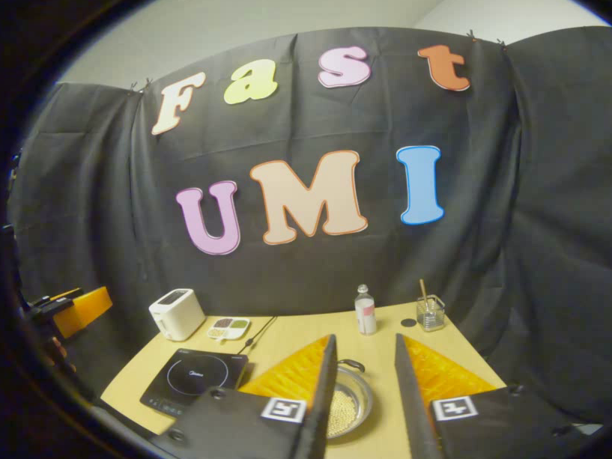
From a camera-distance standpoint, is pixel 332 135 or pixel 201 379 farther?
pixel 332 135

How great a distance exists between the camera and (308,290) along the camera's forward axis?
34.43 inches

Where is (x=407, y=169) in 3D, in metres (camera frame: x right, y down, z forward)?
(0.332, -0.234, 0.738)

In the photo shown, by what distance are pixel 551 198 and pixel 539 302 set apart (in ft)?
1.40

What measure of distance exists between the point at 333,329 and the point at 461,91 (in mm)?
1130

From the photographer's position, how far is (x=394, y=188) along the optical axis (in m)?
0.76

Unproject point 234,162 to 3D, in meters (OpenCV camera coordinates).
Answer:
(-0.267, -0.267, 0.818)

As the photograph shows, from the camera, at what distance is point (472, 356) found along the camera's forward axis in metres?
0.44

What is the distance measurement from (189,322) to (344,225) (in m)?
0.75

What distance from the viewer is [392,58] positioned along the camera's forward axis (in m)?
0.67

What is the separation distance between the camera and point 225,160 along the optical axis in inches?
32.22

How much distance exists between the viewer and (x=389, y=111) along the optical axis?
2.333 ft

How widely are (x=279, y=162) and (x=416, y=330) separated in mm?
783

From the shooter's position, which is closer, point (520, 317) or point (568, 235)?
point (568, 235)

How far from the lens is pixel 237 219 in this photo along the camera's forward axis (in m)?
0.85

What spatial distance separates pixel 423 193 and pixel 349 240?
319 mm

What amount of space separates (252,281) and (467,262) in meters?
0.82

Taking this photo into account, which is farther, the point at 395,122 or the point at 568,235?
the point at 395,122

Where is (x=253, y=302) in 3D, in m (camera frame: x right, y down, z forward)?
(-0.217, 0.319, 0.894)

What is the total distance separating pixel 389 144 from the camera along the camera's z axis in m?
0.73

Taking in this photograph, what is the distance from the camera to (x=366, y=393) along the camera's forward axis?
1.221 ft
